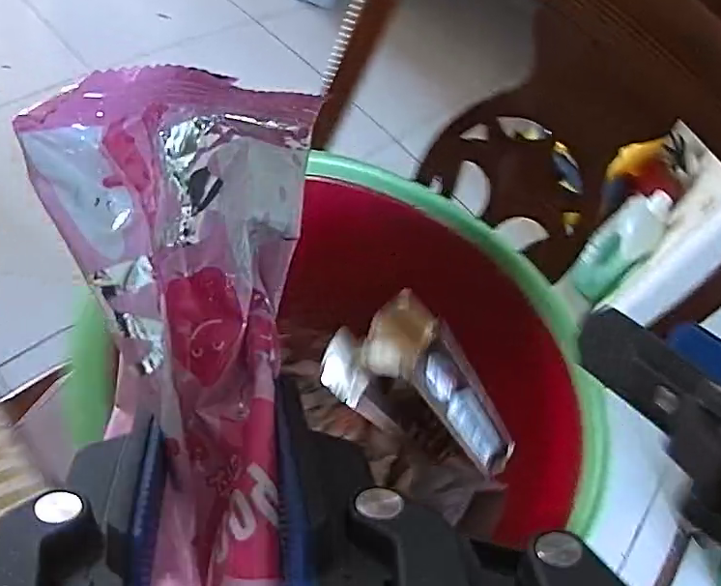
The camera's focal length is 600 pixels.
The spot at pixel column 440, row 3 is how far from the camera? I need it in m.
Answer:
~2.175 meters
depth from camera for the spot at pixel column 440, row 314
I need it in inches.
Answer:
~13.7 inches
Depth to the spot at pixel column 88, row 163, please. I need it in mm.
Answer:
~104 millimeters
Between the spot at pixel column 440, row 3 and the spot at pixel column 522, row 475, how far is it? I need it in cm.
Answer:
~226.1 centimeters
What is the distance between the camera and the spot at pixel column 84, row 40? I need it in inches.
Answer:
~53.7 inches
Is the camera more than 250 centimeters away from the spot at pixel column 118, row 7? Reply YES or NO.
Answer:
NO
